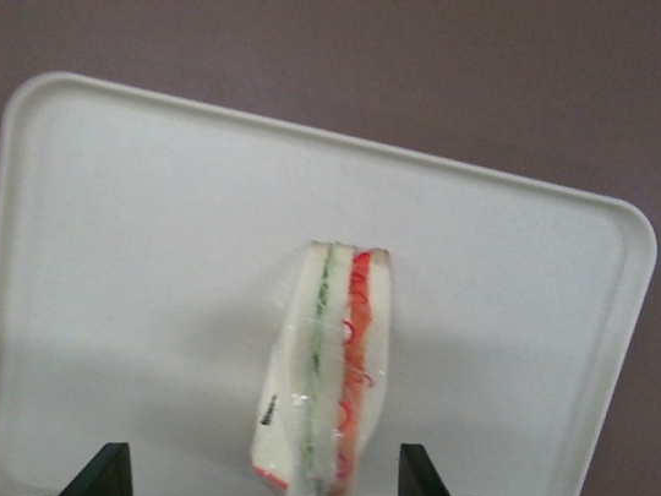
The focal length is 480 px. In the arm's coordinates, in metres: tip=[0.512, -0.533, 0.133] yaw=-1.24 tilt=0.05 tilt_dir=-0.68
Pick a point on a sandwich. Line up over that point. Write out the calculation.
Sandwich: pixel (332, 368)
Spot straight below the gripper: (273, 383)
Error right in the image ≈ 0.029 m
Error up in the image ≈ 0.009 m
Image right, in the arm's axes = (cos(yaw), sin(yaw)) = (cos(-1.24), sin(-1.24)) = (0.325, -0.946)
Image up, in the arm's axes = (-sin(yaw), cos(yaw)) = (0.946, 0.325)
Move = error right · image right + error up · image up = 0.029 · (0.325, -0.946) + 0.009 · (0.946, 0.325) = (0.018, -0.025) m
New position = tip + move = (0.512, -0.533) + (0.018, -0.025) = (0.530, -0.558) m
Length of the move = √(0.018² + (-0.025)²) = 0.031 m
Already lined up (within 0.02 m)? 0.031 ≥ 0.02, so no
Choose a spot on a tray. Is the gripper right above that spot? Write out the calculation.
Tray: pixel (130, 245)
Spot straight below the gripper: (273, 383)
Error right in the image ≈ -0.082 m
Error up in the image ≈ 0.068 m
Image right, in the arm's axes = (cos(yaw), sin(yaw)) = (cos(-1.24), sin(-1.24)) = (0.325, -0.946)
Image up, in the arm's axes = (-sin(yaw), cos(yaw)) = (0.946, 0.325)
Move = error right · image right + error up · image up = -0.082 · (0.325, -0.946) + 0.068 · (0.946, 0.325) = (0.038, 0.100) m
New position = tip + move = (0.512, -0.533) + (0.038, 0.100) = (0.550, -0.433) m
Length of the move = √(0.038² + 0.100²) = 0.107 m
Lined up (within 0.02 m)? 0.107 ≥ 0.02, so no
